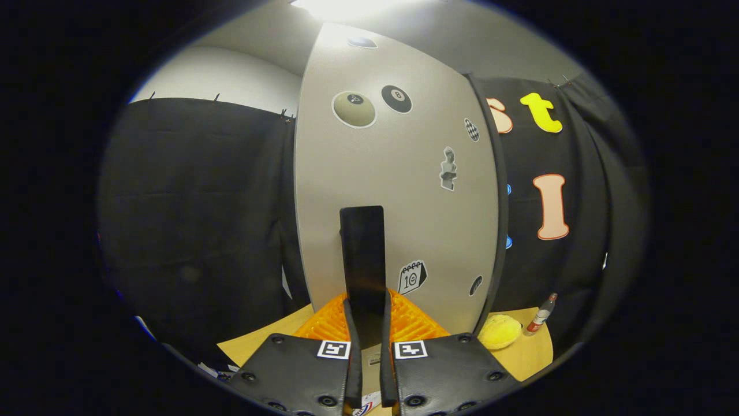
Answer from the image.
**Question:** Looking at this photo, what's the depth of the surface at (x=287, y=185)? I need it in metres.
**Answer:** 1.050 metres

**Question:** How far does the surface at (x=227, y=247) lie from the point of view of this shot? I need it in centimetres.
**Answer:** 78.9 centimetres

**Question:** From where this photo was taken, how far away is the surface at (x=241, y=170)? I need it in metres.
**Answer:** 0.863 metres

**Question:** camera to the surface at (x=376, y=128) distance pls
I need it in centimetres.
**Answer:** 16.8 centimetres

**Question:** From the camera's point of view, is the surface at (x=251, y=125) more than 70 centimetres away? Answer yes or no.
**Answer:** yes

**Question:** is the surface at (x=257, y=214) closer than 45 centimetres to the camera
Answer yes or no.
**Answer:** no

